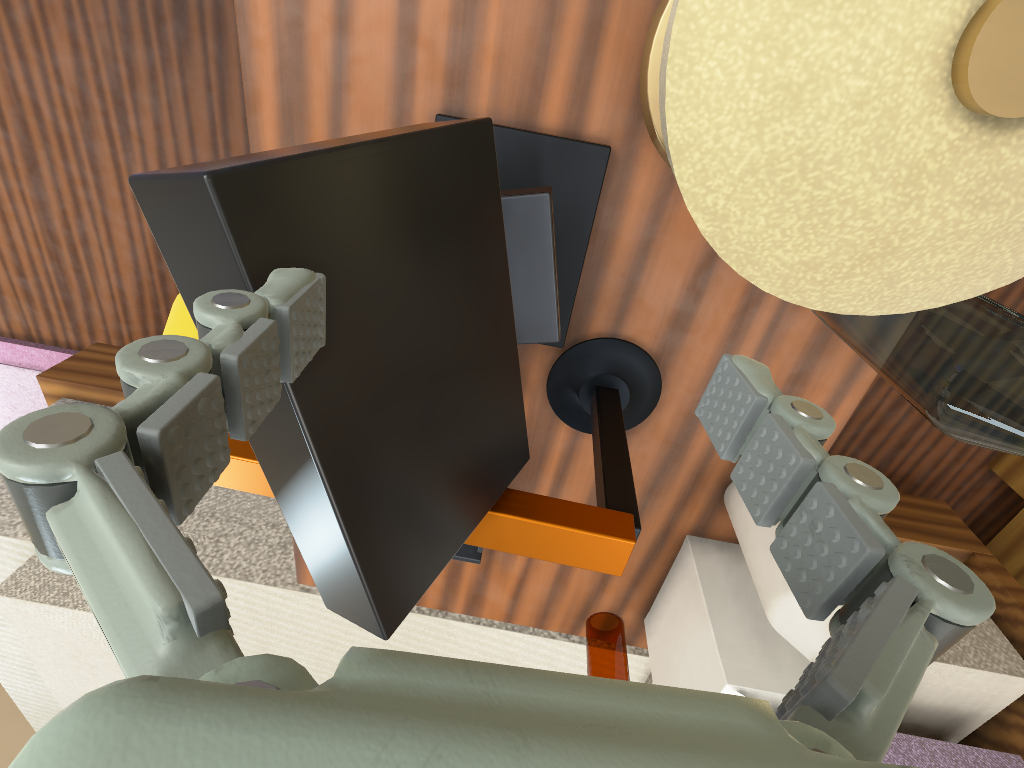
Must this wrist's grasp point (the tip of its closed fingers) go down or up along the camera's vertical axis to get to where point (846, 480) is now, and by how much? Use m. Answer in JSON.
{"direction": "down", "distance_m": 0.031}

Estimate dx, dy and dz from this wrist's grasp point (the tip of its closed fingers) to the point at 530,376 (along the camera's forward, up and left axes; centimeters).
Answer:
(36.6, -0.3, -1.6)

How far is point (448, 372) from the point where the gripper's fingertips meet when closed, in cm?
10.0

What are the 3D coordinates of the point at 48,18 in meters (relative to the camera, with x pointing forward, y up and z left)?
(1.057, 0.774, 0.981)

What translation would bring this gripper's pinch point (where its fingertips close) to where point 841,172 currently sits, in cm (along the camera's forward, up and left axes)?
(3.2, 6.6, -11.6)

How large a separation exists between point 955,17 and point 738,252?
95mm

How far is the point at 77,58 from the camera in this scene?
3.580ft

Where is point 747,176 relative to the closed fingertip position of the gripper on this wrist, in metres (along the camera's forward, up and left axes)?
(0.049, 0.072, -0.090)

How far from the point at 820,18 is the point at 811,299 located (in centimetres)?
11.3

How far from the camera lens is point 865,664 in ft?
0.224

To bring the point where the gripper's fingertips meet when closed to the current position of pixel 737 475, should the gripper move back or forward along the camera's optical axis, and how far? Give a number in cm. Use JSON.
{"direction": "back", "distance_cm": 1.8}

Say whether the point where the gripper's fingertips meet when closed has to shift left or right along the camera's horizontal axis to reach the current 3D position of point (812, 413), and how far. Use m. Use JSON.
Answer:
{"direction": "right", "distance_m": 0.071}

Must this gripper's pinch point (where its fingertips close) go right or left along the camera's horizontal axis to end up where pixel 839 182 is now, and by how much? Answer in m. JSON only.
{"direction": "right", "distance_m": 0.117}

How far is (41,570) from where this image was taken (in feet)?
2.755

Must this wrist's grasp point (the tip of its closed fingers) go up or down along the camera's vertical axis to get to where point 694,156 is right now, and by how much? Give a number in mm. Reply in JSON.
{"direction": "up", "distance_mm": 82}

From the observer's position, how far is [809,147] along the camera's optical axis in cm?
18.1

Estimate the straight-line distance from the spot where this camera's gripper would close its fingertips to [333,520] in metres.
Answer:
0.111

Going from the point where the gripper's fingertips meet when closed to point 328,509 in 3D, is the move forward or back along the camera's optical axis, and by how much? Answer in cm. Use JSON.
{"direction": "forward", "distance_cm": 4.7}

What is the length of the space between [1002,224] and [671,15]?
0.153 metres

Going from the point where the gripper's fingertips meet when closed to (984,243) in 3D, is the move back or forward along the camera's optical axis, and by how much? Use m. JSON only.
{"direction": "forward", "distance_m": 0.046}
